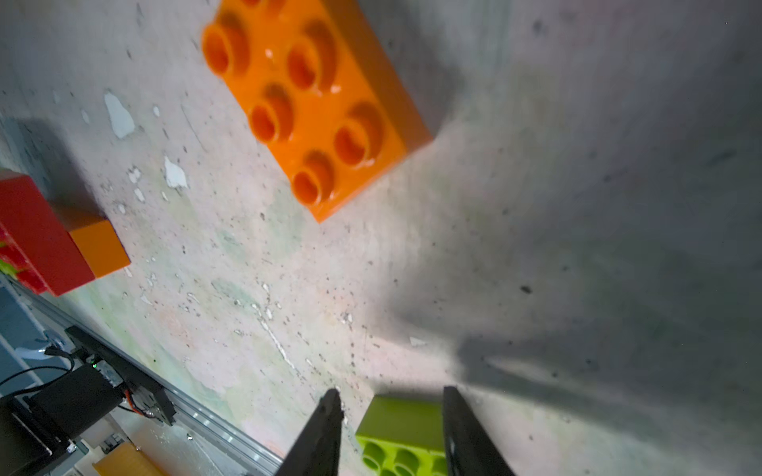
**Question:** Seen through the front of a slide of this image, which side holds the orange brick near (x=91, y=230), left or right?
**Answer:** left

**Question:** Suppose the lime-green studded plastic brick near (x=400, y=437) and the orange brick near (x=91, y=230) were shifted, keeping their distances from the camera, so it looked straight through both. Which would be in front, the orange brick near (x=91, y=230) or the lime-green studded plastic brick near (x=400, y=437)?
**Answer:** the lime-green studded plastic brick

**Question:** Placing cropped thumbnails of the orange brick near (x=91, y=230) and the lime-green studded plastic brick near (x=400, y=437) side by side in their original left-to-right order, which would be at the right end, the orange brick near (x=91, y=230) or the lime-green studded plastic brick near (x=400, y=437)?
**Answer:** the lime-green studded plastic brick

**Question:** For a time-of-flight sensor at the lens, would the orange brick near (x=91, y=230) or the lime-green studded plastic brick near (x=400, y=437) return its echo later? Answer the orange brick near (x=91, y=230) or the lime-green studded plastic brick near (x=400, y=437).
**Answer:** the orange brick

